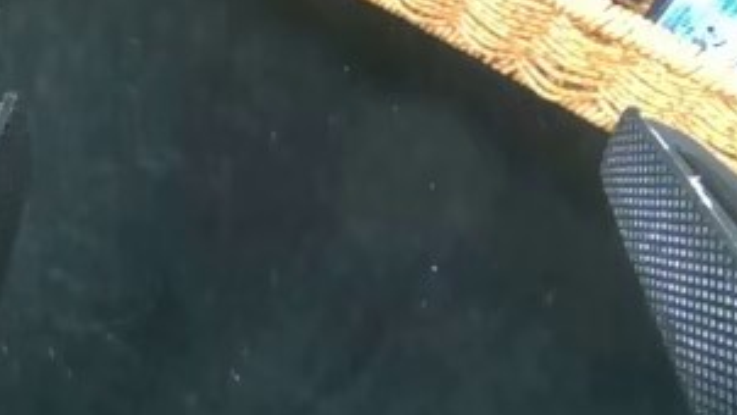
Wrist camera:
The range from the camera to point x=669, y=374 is 0.273 m.
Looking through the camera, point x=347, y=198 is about 0.281 m away.
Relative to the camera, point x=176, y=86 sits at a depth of 0.287 m.
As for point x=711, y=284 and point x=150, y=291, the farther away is point x=150, y=291.
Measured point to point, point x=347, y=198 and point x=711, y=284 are 0.184 m apart.
